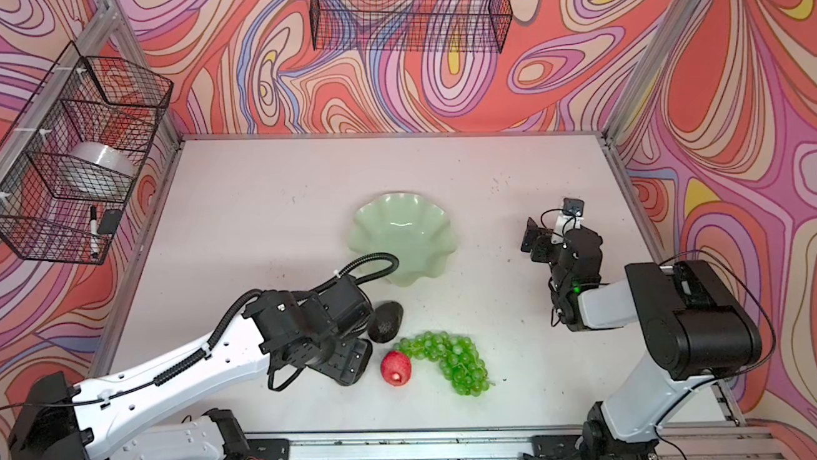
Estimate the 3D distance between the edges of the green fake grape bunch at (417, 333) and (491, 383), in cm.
15.3
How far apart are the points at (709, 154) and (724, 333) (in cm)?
56.3
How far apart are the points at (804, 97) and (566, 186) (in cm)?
49.1
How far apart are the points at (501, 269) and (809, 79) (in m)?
0.60
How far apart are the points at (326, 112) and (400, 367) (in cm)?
68.5
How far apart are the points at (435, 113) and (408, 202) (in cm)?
31.8
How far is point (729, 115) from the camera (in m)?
0.86
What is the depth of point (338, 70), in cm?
112.2
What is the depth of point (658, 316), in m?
0.51
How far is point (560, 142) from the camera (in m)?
1.27
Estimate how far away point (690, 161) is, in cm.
97.5
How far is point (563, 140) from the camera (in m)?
1.28
